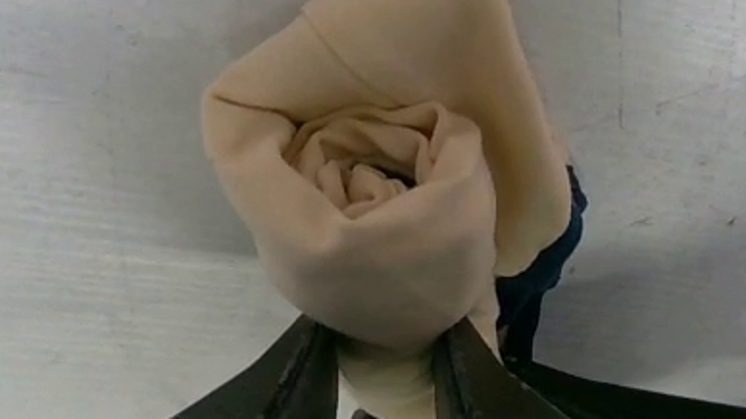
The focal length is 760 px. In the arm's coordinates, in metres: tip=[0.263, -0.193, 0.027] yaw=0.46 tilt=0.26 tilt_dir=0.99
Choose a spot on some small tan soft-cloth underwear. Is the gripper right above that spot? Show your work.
Small tan soft-cloth underwear: at (387, 154)
Where the gripper would land: (389, 316)
Gap right in the image: about 0.000 m
Gap up in the image: about 0.039 m
Image right, in the arm's axes = (cos(yaw), sin(yaw)) = (cos(0.46), sin(0.46)) = (0.896, 0.444)
Image up, in the arm's axes = (-sin(yaw), cos(yaw)) = (-0.444, 0.896)
Move = gap right * image right + gap up * image up = 0.000 * (0.896, 0.444) + 0.039 * (-0.444, 0.896) = (-0.017, 0.035) m
Target = tip + move = (0.263, -0.193) + (-0.017, 0.035) = (0.246, -0.158) m
Distance to move = sqrt((-0.017)^2 + 0.035^2) = 0.039 m
Lined up (within 0.02 m)? 0.039 >= 0.02, so no
